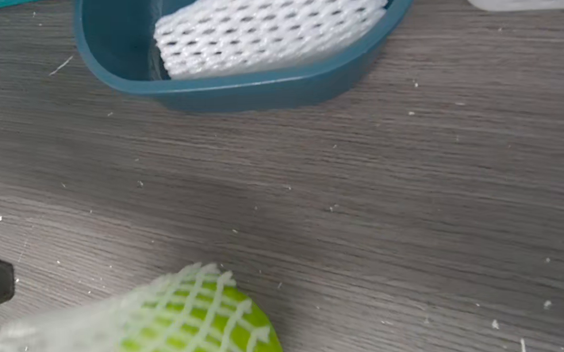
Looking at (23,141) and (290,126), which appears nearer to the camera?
(290,126)

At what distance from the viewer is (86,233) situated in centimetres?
23.6

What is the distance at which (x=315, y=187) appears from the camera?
0.707ft

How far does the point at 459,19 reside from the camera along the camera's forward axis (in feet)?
0.717

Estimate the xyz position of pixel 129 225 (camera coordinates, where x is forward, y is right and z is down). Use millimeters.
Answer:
(231, -98, 30)

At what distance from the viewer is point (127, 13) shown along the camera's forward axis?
0.215 metres

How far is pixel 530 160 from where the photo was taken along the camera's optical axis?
20.1cm

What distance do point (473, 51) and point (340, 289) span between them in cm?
12.7

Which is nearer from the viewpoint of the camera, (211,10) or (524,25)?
(211,10)

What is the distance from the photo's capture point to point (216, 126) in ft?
0.763

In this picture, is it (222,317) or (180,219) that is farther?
(180,219)

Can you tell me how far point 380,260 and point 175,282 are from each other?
0.101m

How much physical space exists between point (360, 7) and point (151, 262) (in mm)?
168

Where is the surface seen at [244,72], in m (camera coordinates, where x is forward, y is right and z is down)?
(0.175, -0.019, -0.043)

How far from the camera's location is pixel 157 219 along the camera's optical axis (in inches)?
9.00

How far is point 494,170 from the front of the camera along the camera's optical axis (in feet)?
0.666

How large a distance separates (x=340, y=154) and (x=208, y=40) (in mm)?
89
